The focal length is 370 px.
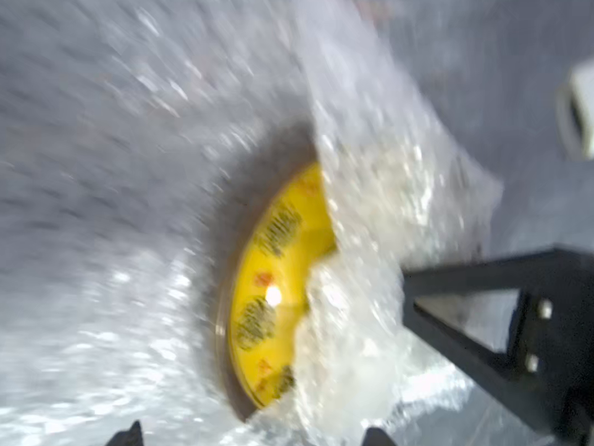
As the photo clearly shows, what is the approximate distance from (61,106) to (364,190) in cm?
12.2

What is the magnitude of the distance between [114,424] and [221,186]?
0.105 meters

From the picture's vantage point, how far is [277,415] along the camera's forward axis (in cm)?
18.1

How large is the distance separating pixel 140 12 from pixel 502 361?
18.0 cm

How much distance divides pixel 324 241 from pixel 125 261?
3.44 inches

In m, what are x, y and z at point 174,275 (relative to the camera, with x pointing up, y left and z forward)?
(-0.020, 0.051, 0.147)

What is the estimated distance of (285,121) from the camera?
0.161 metres

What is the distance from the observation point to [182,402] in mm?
160

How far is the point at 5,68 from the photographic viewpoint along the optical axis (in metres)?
0.104

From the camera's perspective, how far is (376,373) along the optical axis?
0.598 feet

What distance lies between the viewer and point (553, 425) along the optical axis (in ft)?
0.465

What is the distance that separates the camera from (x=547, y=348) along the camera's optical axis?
145 millimetres

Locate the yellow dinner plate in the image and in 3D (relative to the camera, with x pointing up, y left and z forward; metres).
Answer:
[272, 282], at (-0.025, 0.012, 0.162)

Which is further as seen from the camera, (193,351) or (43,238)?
(193,351)

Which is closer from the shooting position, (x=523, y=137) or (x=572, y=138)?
(x=572, y=138)

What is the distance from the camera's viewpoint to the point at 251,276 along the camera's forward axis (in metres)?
0.156

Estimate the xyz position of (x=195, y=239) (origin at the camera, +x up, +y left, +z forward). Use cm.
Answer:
(-0.6, 4.3, 14.9)

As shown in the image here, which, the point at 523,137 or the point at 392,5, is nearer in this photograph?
the point at 392,5
